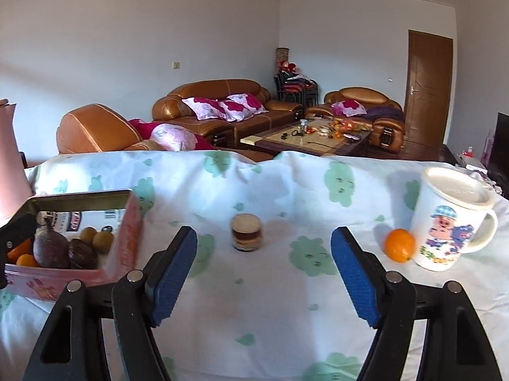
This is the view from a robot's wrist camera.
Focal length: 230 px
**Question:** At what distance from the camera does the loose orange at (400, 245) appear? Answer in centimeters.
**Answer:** Around 20.6 centimeters.

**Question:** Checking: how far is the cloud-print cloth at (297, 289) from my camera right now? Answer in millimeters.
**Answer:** It's roughly 190 millimeters from the lens.

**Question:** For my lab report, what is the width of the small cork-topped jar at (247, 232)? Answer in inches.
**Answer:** Probably around 1.3 inches.

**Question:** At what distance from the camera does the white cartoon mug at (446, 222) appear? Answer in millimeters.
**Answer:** 167 millimeters or so.

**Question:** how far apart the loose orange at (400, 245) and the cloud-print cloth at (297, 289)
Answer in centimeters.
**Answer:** I'd say 12.1 centimeters.

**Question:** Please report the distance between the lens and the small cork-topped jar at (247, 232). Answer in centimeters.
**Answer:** Close to 22.9 centimeters.

